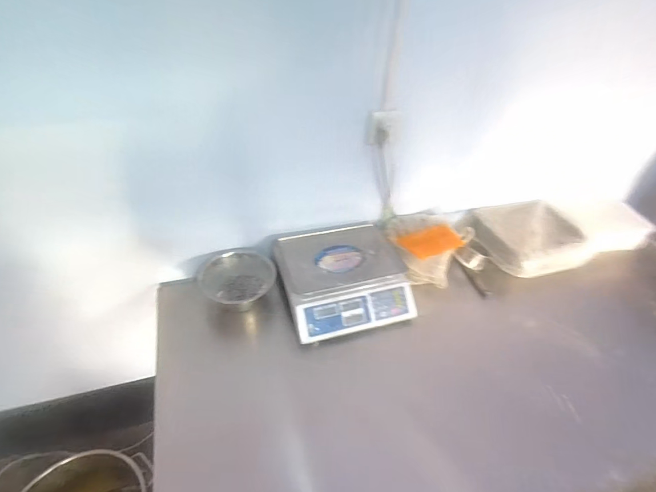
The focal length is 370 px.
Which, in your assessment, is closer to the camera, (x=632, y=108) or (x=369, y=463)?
(x=369, y=463)

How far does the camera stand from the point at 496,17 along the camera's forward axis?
61.32 inches

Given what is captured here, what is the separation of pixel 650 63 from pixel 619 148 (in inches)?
13.56

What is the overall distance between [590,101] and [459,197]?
0.684 metres

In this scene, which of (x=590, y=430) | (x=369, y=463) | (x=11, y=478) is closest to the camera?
(x=590, y=430)

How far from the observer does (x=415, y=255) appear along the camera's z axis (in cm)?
107.0

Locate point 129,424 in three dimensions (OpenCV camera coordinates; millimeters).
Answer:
(-952, 858, 1776)

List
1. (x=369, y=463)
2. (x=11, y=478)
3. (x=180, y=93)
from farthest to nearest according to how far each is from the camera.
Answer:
(x=11, y=478) → (x=180, y=93) → (x=369, y=463)

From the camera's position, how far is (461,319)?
112.3 cm

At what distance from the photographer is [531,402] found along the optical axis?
956 millimetres

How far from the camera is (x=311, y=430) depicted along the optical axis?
3.586 ft

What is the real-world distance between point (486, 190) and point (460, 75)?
1.972 ft

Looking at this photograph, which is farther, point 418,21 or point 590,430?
point 418,21

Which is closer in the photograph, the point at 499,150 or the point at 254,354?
the point at 254,354

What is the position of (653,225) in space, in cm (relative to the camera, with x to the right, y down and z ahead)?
(126.7, -7.8, 144.4)

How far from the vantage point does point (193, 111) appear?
1298 millimetres

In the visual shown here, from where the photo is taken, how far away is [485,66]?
1.687 metres

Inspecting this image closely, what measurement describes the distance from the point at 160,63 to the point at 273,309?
2.802 ft

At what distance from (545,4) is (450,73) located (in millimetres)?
431

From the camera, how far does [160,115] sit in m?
1.241

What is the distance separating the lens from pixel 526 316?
46.02 inches

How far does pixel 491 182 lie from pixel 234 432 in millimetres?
1694

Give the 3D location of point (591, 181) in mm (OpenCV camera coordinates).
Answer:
(1245, -303, 1754)
